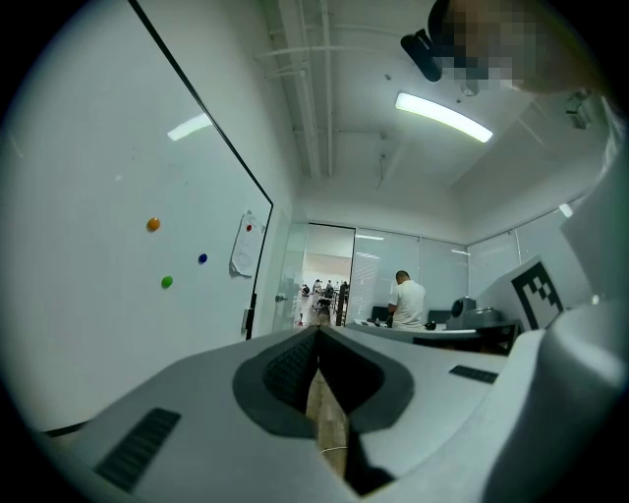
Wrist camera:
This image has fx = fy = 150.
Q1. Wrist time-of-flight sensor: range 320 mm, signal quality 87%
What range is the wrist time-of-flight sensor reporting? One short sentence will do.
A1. The sensor reports a range of 320 mm.

Q2. From this vantage point, how far off is the person @ [405, 299]?
A2. 156 centimeters

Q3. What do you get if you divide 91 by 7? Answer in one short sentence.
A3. Dividing 91 by 7 gives 13.

Q4. Now find how far the person @ [405, 299] is from the spot at pixel [357, 193].
A4. 215 centimeters

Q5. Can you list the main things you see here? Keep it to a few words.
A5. Gripper, whiteboard, magnets, paper, people, doorway, ceiling light

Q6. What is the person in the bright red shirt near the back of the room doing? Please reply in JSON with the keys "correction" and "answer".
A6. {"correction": "The shirt is white, not bright red.", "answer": "The person is standing by a table, facing away from the camera."}

Q7. distance camera the spot at pixel [390, 215]
A7. 265 centimeters

Q8. Determine whether the spot at pixel [353, 218] is positioned at a distance of less than 100 centimeters from the camera.
A8. No

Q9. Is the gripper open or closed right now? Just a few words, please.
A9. Mostly closed, tips together

